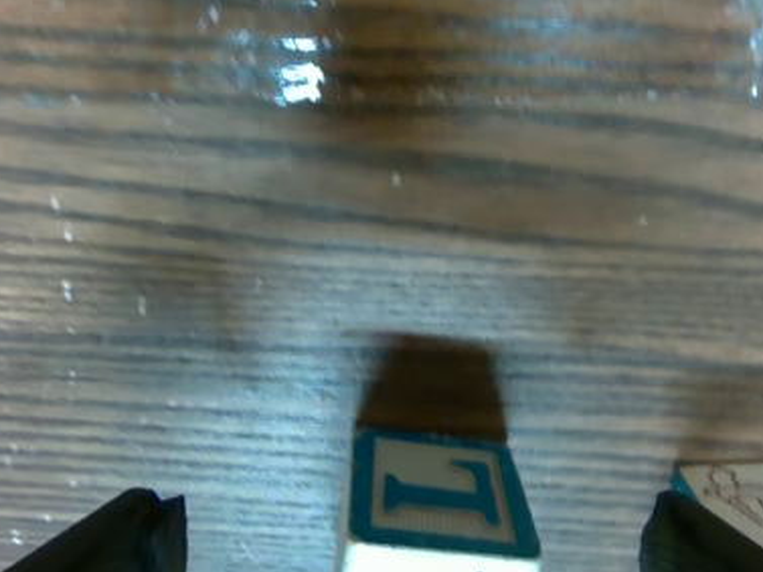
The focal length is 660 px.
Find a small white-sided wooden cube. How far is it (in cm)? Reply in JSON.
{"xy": [440, 548], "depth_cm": 9.7}
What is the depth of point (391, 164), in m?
0.104
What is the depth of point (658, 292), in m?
0.113
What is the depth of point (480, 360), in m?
0.118
